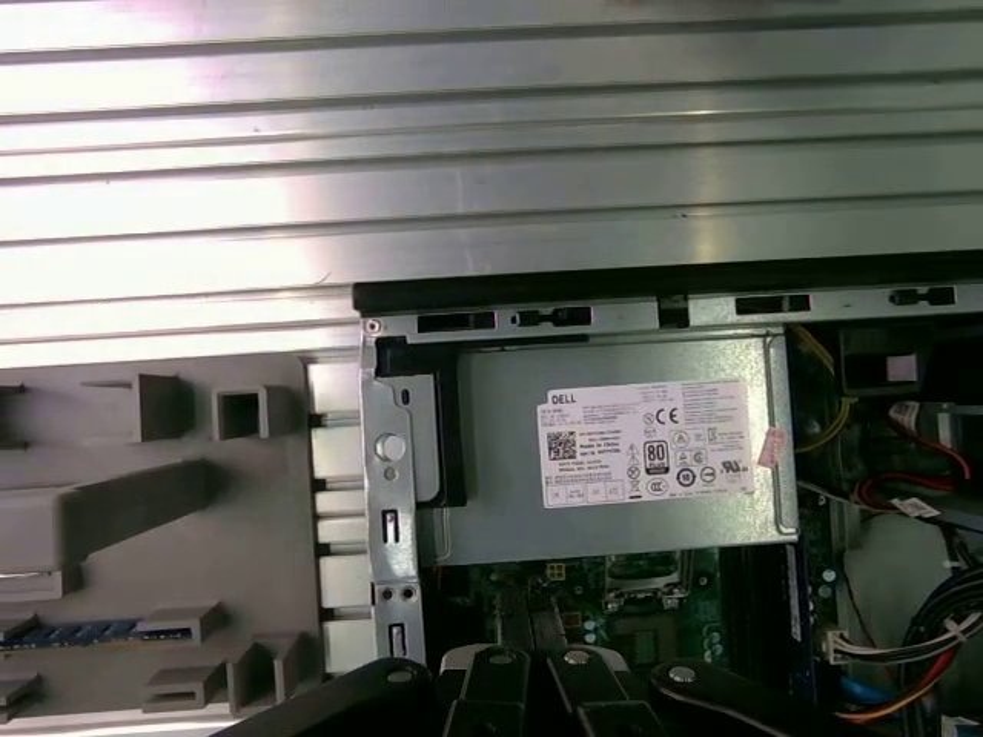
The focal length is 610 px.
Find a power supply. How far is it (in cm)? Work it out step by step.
Position in the image: (615, 462)
Edges: (462, 453), (769, 434)
Size in pixels = √((769 - 462)² + (453 - 434)²) = 308 px
Physical size ≈ 11.2 cm
Distance = focal length × physical size / size in pixels = 610 × 11.2 / 308 = 22.2 cm
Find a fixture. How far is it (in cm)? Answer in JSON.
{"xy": [155, 508], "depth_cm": 31.2}
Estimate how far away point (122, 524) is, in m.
0.277
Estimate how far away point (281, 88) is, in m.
0.383
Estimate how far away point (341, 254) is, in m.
0.380
